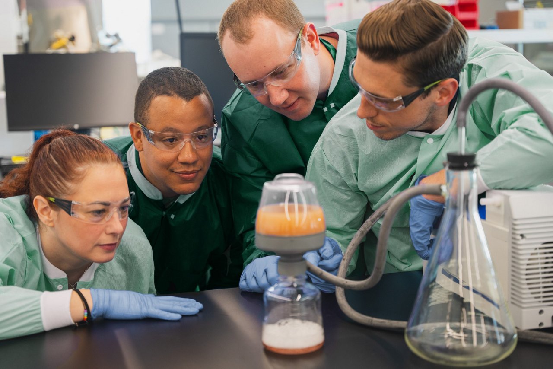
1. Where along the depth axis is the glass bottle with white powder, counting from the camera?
Its depth is about 1.29 metres.
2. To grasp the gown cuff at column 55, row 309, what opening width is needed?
About 0.06 metres across.
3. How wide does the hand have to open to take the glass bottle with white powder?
Somewhere near 0.09 metres.
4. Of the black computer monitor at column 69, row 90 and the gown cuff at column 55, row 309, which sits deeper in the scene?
The black computer monitor lies farther out.
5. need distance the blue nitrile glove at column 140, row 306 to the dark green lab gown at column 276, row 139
It's about 0.73 metres.
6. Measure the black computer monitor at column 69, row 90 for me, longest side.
0.52 metres.
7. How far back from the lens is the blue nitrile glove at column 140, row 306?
1.42 metres, roughly.
